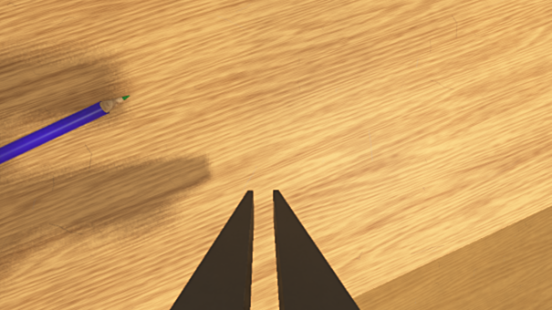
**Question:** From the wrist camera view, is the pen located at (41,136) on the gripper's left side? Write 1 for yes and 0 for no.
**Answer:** 1

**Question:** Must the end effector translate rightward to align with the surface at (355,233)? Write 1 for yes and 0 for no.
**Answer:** 1

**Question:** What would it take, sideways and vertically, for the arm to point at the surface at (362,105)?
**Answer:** Right by 3 inches, up by 1 inch.

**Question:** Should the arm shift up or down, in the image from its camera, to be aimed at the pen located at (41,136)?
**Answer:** Up.

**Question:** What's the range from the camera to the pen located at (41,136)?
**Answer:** 6 inches.

